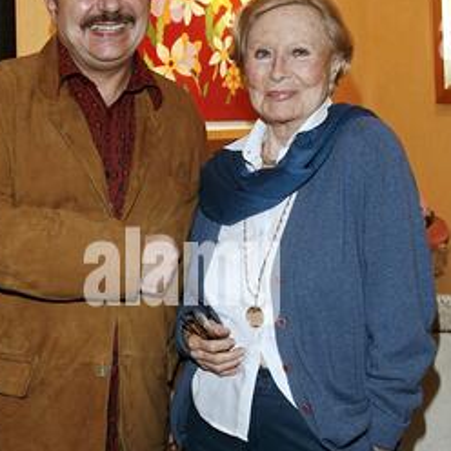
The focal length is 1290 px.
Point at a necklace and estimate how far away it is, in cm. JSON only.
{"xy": [255, 293], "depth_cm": 218.5}
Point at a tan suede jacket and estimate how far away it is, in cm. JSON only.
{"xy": [44, 273], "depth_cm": 210.2}
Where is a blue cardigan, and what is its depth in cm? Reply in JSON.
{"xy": [346, 295], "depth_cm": 211.8}
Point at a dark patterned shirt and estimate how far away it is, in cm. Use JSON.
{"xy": [117, 177], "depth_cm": 226.8}
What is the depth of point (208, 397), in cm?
227.1
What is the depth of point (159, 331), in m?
2.30
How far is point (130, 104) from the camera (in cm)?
232.9
